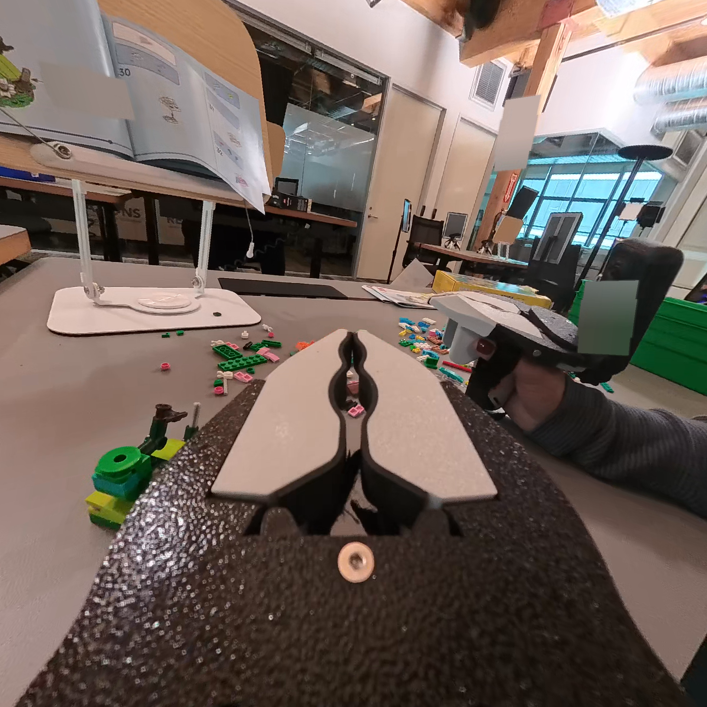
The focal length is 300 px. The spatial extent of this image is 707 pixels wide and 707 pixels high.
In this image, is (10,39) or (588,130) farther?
(588,130)

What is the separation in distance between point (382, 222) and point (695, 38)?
415.2 cm

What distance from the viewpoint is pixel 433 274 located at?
3117 millimetres

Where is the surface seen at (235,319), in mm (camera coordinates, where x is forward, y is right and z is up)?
(417, -165, 48)

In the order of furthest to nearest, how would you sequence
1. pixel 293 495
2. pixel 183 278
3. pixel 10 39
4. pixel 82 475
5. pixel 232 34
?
1. pixel 183 278
2. pixel 232 34
3. pixel 10 39
4. pixel 82 475
5. pixel 293 495

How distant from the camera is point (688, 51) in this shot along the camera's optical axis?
374.8 cm

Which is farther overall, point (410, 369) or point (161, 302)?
point (161, 302)

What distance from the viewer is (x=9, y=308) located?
13.10 inches

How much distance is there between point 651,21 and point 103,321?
592.6cm

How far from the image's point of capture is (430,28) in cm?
356.2

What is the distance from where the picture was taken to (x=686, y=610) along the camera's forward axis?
168 mm

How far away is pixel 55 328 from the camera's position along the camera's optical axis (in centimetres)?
30.5

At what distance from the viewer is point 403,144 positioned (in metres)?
4.096

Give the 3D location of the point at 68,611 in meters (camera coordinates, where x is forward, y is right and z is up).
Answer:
(0.120, -0.115, -0.104)

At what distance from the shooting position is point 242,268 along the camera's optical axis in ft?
5.669

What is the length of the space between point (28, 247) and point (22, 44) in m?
0.364

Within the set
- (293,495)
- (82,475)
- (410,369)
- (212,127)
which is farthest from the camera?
(212,127)

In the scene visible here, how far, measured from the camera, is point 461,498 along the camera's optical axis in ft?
0.208

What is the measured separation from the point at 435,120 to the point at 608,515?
5245 mm

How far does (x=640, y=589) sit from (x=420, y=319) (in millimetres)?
483

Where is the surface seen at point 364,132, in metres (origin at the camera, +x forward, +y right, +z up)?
(3.837, 0.143, 2.840)

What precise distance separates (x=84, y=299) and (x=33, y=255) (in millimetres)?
3445

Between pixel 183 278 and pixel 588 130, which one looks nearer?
pixel 183 278
